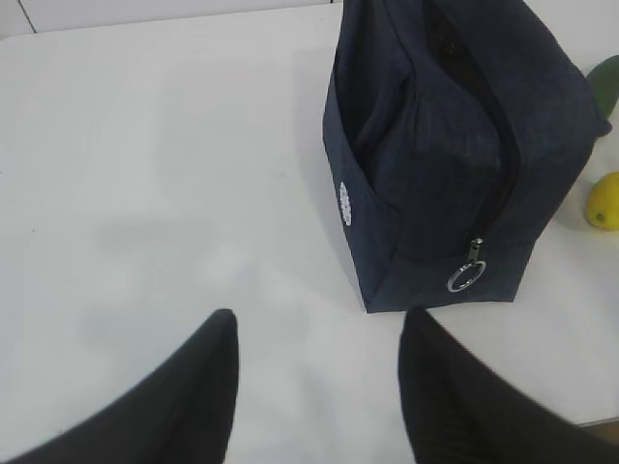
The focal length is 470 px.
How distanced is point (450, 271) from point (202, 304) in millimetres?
190

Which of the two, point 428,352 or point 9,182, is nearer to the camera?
point 428,352

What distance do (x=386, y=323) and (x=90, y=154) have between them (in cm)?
32.7

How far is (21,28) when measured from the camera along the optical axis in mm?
582

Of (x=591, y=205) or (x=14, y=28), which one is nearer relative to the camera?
(x=591, y=205)

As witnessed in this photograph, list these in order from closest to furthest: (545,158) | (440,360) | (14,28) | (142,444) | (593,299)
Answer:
(142,444) < (440,360) < (545,158) < (593,299) < (14,28)

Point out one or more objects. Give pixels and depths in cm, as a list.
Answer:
- lemon (604, 200): 39.8 cm
- cucumber (607, 81): 49.2 cm

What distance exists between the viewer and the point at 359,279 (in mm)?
365

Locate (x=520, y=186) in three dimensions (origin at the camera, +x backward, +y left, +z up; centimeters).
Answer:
(-25.7, -11.4, 1.6)

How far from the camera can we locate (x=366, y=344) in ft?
1.16

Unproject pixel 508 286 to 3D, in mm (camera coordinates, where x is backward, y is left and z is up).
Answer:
(-347, -144, -51)

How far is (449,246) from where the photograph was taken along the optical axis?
294 mm

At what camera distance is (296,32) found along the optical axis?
23.26 inches

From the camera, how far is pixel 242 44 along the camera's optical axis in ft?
1.89

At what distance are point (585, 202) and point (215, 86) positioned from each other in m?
0.39

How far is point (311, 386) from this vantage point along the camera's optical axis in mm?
336

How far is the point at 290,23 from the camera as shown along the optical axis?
1.976 ft

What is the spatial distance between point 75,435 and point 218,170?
0.40m
